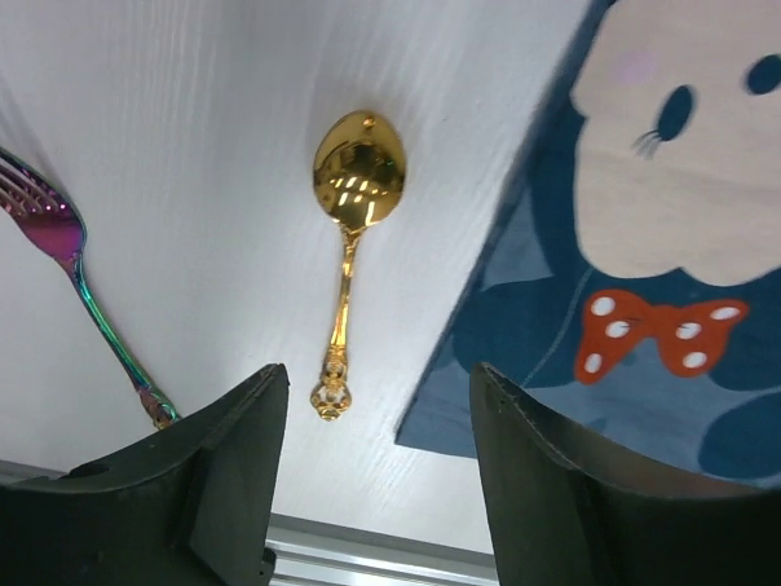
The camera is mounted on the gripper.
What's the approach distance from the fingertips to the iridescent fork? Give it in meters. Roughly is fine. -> 0.08m.
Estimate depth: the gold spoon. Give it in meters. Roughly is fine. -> 0.18m.
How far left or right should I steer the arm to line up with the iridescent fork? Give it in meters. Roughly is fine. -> Left 0.14m.
